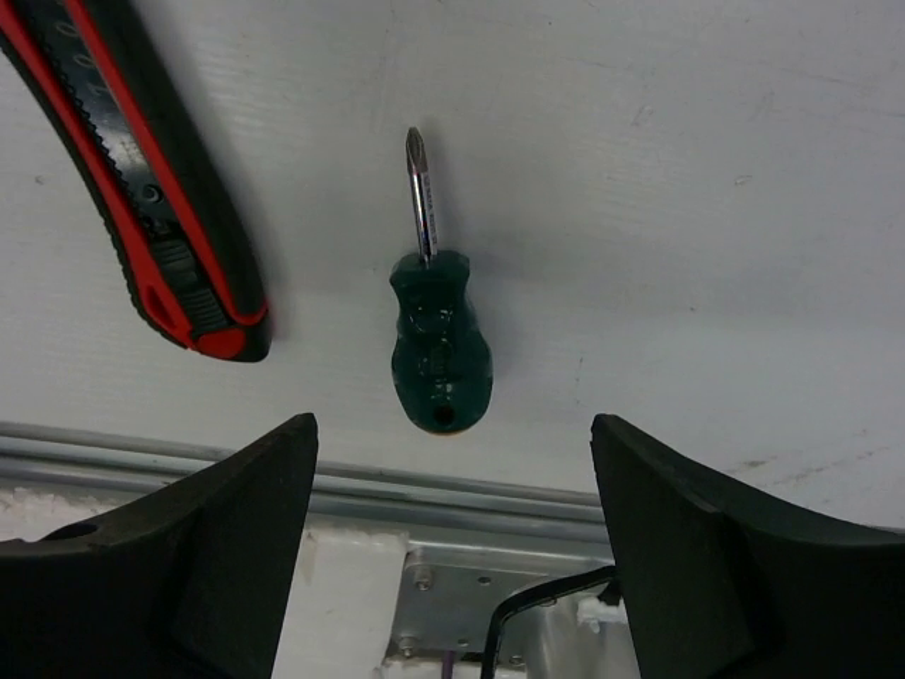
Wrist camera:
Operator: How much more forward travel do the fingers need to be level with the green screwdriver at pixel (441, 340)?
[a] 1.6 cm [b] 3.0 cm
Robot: b
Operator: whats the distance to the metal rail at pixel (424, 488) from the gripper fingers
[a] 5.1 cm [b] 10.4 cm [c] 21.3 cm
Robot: b
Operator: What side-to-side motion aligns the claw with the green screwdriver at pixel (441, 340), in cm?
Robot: Left by 0.3 cm
